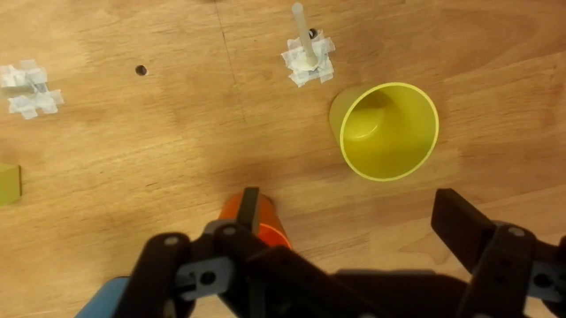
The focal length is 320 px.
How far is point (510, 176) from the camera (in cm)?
36.7
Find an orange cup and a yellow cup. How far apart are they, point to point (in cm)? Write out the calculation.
Orange cup: at (272, 234), depth ≈ 30.2 cm
Yellow cup: at (384, 115), depth ≈ 31.8 cm
Offset across the image ≈ 15.7 cm
Depth offset = 31.8 − 30.2 = 1.6 cm
Total distance = √(offset across the image² + depth offset²) = √(15.7² + 1.6²) = 15.8 cm
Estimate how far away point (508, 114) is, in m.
0.343
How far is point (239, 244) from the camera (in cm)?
10.7
